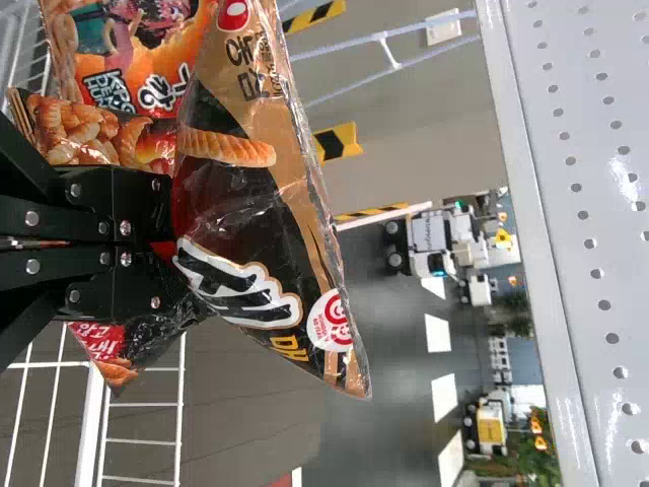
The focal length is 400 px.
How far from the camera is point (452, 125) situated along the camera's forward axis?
138.7cm

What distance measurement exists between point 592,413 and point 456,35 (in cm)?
147.2

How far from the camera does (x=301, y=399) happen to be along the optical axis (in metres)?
0.970

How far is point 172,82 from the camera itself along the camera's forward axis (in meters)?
0.314

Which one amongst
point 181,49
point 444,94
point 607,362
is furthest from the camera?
point 444,94

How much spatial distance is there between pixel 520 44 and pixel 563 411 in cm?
21.5

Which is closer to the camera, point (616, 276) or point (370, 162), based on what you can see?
point (616, 276)

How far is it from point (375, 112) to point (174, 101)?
4.040ft

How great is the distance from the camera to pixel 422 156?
159.1 centimetres

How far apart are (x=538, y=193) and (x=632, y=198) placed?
4.3cm

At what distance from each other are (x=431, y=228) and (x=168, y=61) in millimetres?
3699

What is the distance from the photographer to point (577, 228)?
0.211 metres

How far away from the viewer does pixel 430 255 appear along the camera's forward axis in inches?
149.91

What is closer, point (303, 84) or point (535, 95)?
point (535, 95)

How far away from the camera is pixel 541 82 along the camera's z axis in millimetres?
238

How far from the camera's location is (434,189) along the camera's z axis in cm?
187.3

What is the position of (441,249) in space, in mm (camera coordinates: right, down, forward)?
(1056, 74, 3754)

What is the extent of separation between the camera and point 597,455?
184 millimetres

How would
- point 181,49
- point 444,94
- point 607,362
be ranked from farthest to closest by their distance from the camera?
point 444,94
point 181,49
point 607,362

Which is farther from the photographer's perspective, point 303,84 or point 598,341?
point 303,84

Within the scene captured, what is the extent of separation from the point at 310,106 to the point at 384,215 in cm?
86.6

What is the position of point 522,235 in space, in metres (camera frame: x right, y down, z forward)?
(0.107, -0.003, 0.220)

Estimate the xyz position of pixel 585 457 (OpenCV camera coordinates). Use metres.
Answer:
(0.120, 0.102, 0.186)
